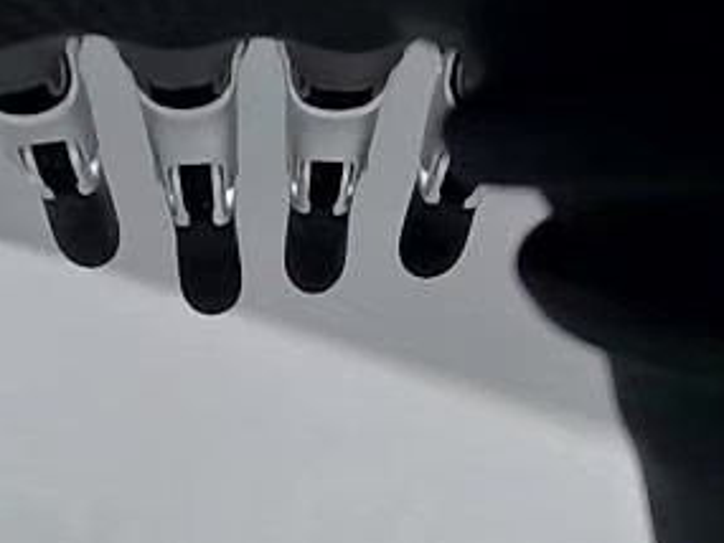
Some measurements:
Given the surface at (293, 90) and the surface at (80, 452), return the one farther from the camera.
surface at (80, 452)
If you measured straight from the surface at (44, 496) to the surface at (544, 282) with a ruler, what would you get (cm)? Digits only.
36.5
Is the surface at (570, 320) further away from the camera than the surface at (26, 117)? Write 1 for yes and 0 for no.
0
